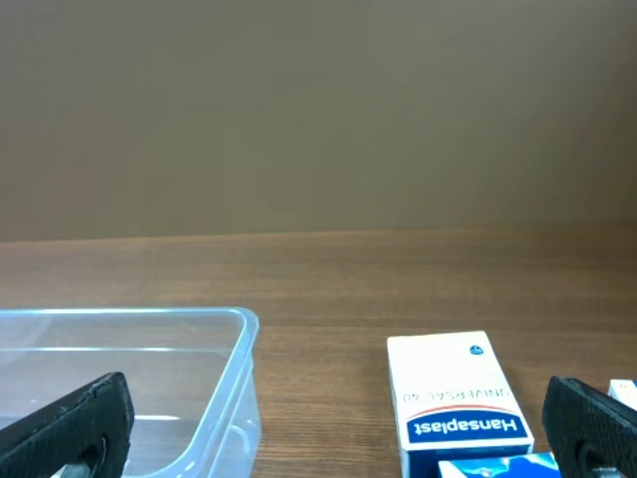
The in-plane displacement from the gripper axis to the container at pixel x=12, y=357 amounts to 0.253 m to the left and 0.143 m down.
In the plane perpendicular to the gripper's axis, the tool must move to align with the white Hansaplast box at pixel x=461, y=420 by 0.071 m to the right and 0.148 m down.
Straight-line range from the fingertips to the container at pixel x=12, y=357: 0.341 m.
